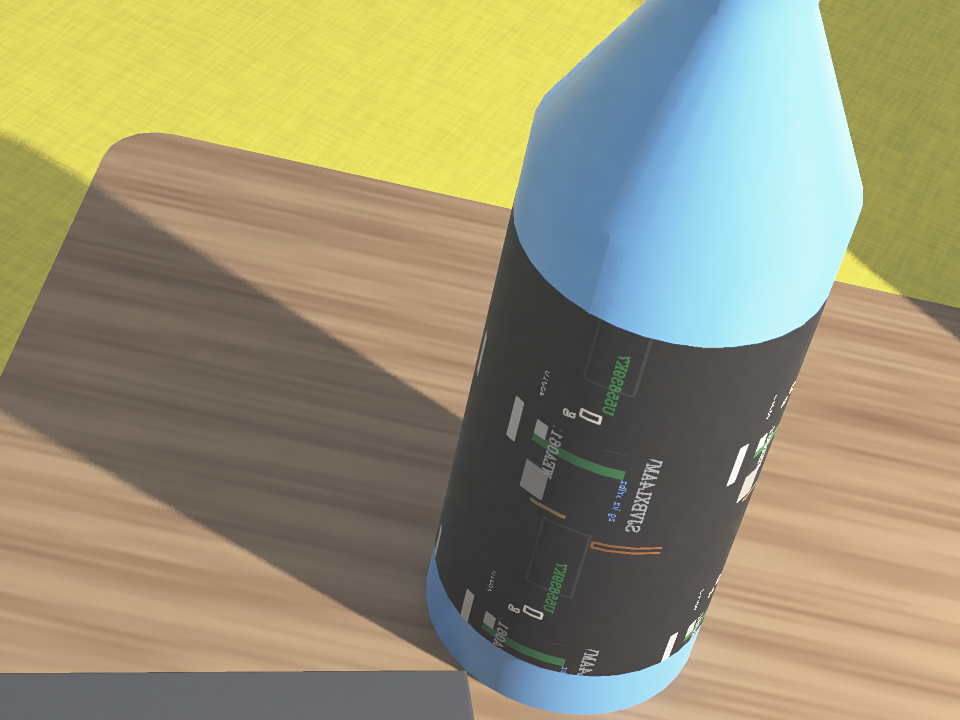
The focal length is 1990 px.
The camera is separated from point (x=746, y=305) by 38 cm.
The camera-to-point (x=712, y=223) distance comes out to 37 cm.
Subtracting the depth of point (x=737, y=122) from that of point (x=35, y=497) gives 12 cm.
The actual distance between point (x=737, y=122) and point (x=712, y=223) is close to 2 cm.
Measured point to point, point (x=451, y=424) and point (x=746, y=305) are 16 cm apart.
